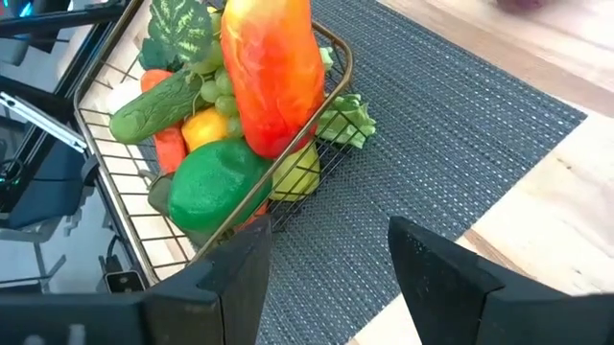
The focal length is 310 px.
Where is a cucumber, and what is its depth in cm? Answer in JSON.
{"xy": [160, 106], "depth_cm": 25.3}
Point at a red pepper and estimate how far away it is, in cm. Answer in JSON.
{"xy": [273, 63], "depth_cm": 17.6}
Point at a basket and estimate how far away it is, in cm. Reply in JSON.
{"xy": [116, 153], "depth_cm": 52.1}
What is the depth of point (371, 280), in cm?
27.9
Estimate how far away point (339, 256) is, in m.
0.298
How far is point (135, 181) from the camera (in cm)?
48.2
